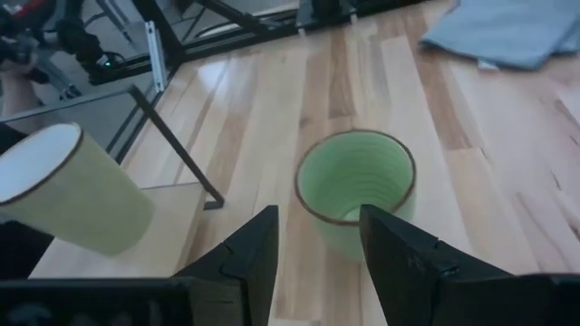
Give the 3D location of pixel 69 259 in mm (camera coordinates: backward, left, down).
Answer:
(-329, 249, 107)

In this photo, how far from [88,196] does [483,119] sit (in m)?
0.42

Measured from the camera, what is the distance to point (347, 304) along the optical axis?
25.7 centimetres

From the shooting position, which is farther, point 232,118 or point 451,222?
point 232,118

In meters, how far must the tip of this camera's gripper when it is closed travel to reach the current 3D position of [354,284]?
0.19

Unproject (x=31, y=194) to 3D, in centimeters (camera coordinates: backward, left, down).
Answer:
(-21.9, 19.5, 2.3)

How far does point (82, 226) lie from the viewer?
0.868 ft

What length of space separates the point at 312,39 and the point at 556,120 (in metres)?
0.42

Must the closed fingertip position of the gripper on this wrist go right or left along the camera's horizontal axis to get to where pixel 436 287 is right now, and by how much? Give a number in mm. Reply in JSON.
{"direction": "right", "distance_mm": 19}

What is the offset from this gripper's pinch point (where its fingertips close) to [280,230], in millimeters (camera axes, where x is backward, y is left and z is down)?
(-217, 22, 55)

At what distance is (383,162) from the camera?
24.5cm

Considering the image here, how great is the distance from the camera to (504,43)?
39.2 cm

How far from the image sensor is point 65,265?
1.065ft

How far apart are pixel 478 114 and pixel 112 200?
408 millimetres

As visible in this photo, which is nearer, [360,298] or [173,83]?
[360,298]

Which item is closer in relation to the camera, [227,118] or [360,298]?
[360,298]

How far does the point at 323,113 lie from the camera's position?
0.43 metres

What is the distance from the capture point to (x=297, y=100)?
0.47 meters

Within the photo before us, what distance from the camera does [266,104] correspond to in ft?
1.61

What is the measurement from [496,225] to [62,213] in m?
0.38

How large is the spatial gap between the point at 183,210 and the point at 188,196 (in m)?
0.02

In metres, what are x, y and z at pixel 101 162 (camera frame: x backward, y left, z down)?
(-0.268, 0.173, -0.002)

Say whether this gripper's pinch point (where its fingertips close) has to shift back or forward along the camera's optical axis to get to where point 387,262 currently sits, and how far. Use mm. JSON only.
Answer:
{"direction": "back", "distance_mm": 27}

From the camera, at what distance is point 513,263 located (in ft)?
0.78

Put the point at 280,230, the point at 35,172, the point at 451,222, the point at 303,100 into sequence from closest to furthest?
1. the point at 35,172
2. the point at 451,222
3. the point at 280,230
4. the point at 303,100

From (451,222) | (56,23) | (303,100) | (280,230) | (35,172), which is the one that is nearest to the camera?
(35,172)

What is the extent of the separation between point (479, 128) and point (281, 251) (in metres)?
0.26
